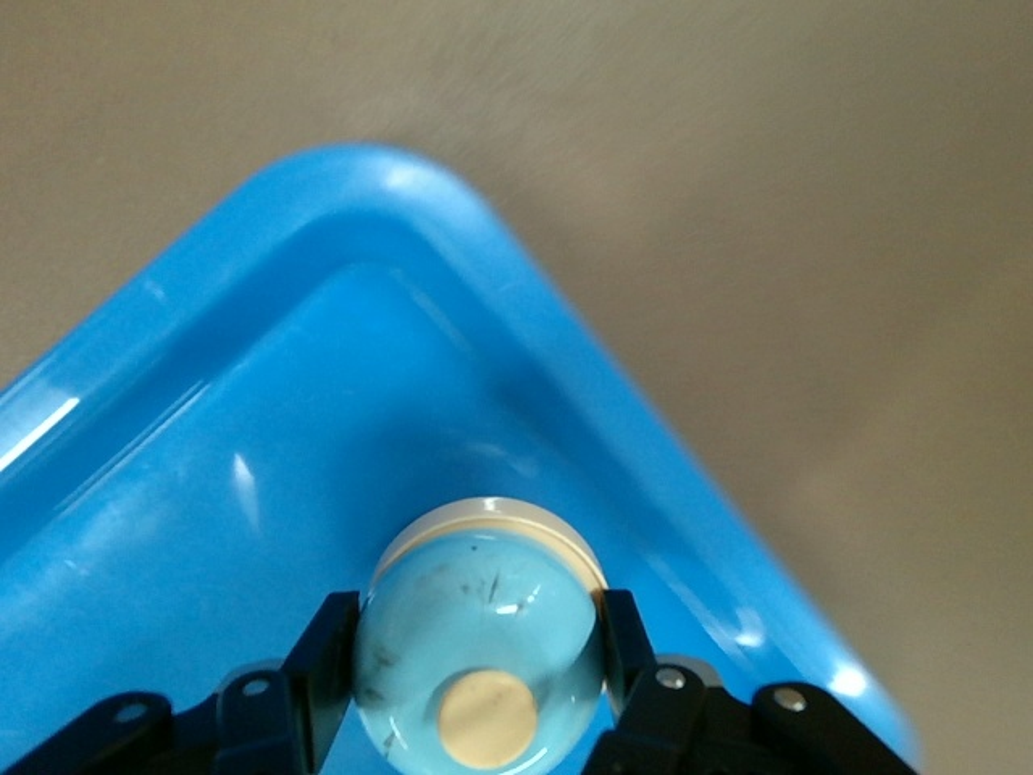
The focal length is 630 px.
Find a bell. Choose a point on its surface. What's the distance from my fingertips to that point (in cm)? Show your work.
Where the fingertips would meet: pixel (479, 617), depth ≈ 16.4 cm
Bell: pixel (480, 648), depth ≈ 12.5 cm
Ahead = object depth - fingertip depth = 12.5 - 16.4 = -3.9 cm
Right of the fingertips ≈ 0.3 cm
Down from the fingertips ≈ -0.8 cm
Total distance = √(ahead² + right² + down²) = √((-3.9)² + 0.3² + (-0.8)²) = 4.0 cm
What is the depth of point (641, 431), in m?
0.154
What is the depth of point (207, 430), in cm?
16.2
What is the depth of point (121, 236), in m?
0.152
